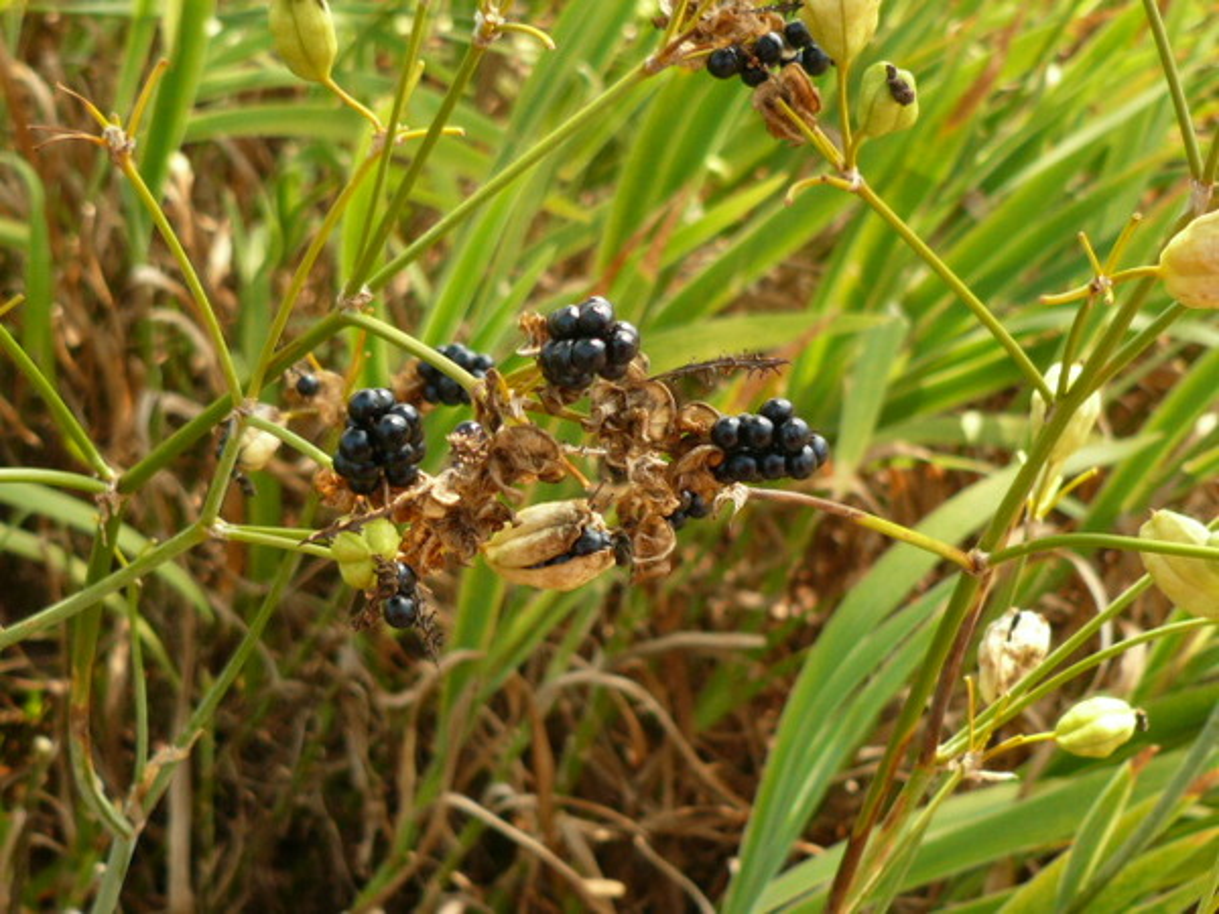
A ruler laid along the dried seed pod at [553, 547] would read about 2.4cm.
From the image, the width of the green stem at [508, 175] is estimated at 0.3cm.
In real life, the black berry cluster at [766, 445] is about 2.1cm long.
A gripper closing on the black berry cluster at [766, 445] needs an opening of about 1.4cm.
